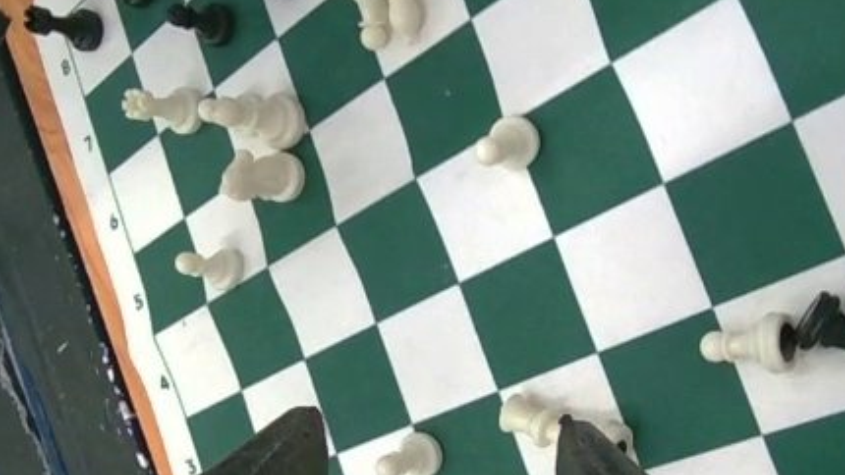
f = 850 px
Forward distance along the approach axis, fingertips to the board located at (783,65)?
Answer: That'd be 10.8 cm.
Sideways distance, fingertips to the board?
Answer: Something like 8.5 cm to the right.
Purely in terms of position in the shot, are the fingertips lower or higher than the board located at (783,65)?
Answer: The fingertips are lower in the shot.
